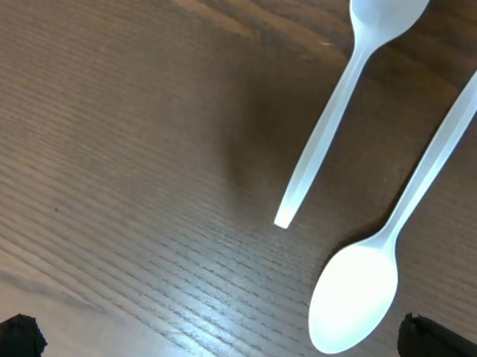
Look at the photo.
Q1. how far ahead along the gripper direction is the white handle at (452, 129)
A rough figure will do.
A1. That'd be 5 in.

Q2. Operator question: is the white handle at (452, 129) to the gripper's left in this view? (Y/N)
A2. N

